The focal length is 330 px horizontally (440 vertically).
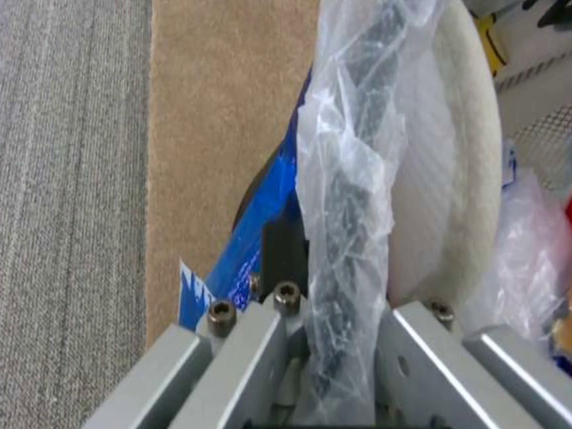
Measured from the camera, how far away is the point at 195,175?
0.492 metres

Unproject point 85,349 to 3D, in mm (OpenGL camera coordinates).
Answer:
(-248, -126, -389)

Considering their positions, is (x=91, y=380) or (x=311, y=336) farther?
(x=91, y=380)

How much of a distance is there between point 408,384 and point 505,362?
2.2cm

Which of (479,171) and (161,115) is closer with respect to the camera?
(479,171)

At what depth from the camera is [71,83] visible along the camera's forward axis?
1.679 ft

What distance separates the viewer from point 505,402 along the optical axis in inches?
2.58

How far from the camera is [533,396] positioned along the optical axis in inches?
2.75

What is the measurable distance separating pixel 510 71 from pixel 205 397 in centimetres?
18.7

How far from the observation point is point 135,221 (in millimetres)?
455

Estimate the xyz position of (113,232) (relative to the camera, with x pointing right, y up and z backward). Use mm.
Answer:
(-241, -19, -444)

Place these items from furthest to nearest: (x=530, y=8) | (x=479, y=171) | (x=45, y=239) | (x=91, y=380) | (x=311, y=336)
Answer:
1. (x=45, y=239)
2. (x=91, y=380)
3. (x=530, y=8)
4. (x=479, y=171)
5. (x=311, y=336)

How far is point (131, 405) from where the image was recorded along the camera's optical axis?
0.064m

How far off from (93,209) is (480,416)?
49.7 centimetres

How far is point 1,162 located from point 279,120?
0.417 m

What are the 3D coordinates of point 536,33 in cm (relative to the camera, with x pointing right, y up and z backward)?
(11.9, 6.4, -15.7)

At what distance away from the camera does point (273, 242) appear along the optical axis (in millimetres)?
120

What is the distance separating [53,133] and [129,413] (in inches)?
21.20

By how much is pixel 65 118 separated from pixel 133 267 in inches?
8.70

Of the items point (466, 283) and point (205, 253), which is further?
point (205, 253)

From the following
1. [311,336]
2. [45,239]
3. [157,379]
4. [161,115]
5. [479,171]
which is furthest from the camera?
[161,115]

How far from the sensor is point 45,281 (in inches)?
16.01

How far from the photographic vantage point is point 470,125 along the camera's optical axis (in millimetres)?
112
